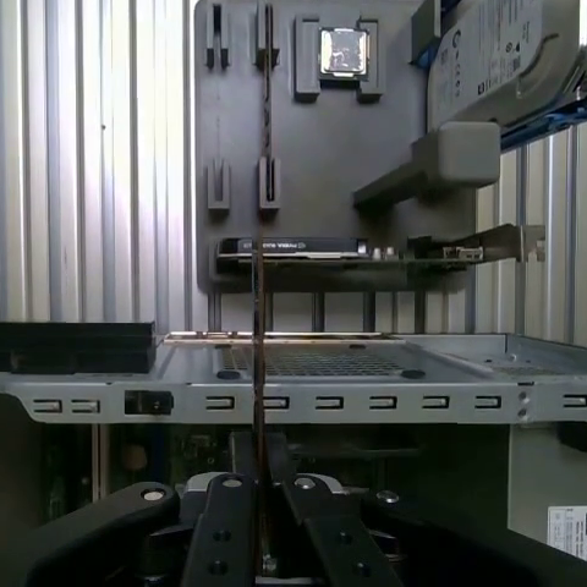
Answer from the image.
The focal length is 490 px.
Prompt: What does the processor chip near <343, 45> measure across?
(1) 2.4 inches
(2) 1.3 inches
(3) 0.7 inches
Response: (2) 1.3 inches

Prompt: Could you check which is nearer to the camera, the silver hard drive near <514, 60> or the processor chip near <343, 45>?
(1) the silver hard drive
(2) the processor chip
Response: (1) the silver hard drive

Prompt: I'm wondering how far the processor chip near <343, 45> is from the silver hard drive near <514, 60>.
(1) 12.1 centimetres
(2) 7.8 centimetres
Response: (1) 12.1 centimetres

